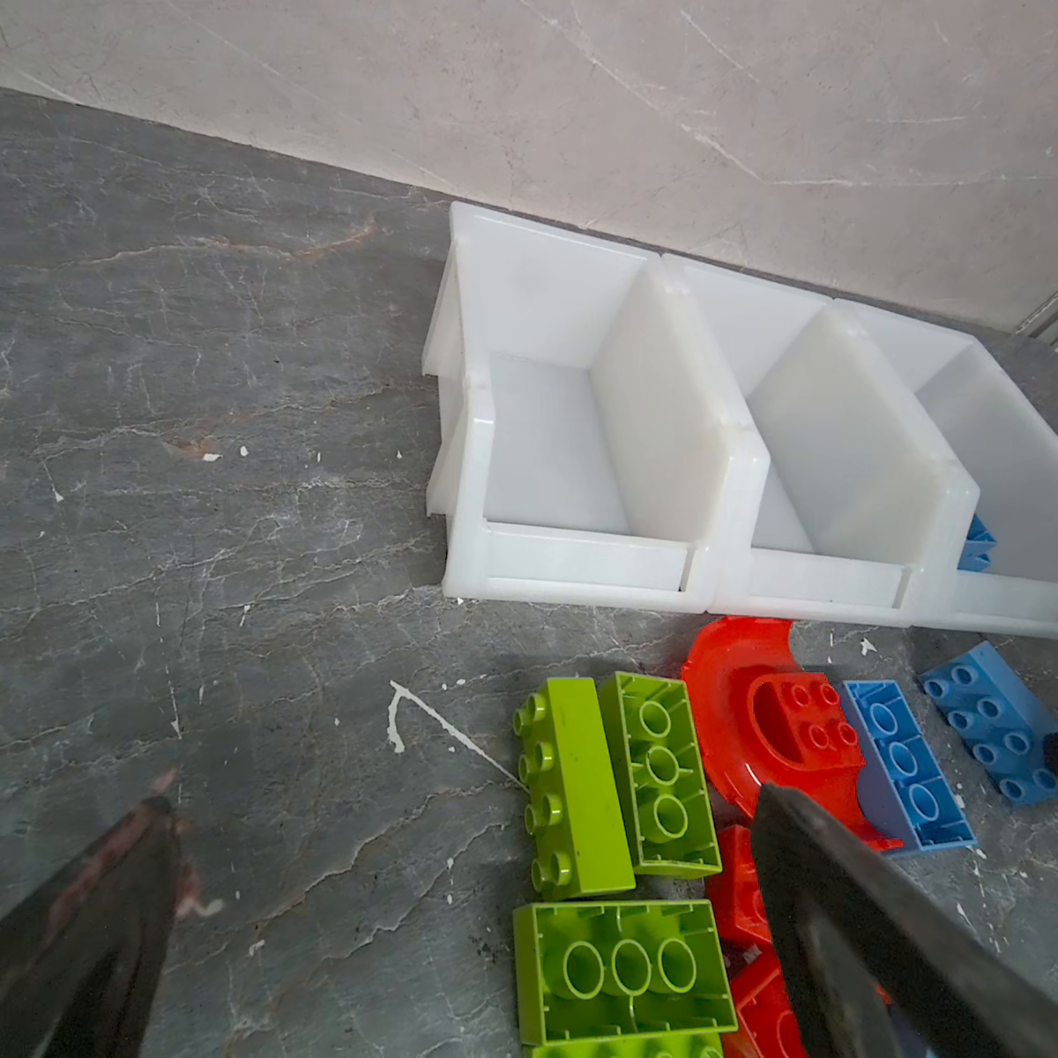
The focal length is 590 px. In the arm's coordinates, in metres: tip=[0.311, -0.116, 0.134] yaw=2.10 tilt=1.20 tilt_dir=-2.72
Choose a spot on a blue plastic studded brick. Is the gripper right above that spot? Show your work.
Blue plastic studded brick: at (908, 802)
Where the gripper would land: (366, 950)
Offset right in the image ≈ 0.212 m
Offset up in the image ≈ 0.047 m
Image right, in the arm's axes = (cos(yaw), sin(yaw)) = (cos(2.10), sin(2.10)) = (-0.505, 0.863)
Image up, in the arm's axes = (-sin(yaw), cos(yaw)) = (-0.863, -0.505)
Move = offset right * image right + offset up * image up = 0.212 * (-0.505, 0.863) + 0.047 * (-0.863, -0.505) = (-0.148, 0.159) m
Goal = tip + move = (0.311, -0.116) + (-0.148, 0.159) = (0.163, 0.043) m
Length of the move = sqrt((-0.148)^2 + 0.159^2) = 0.217 m
Lined up (within 0.02 m)? 0.217 >= 0.02, so no
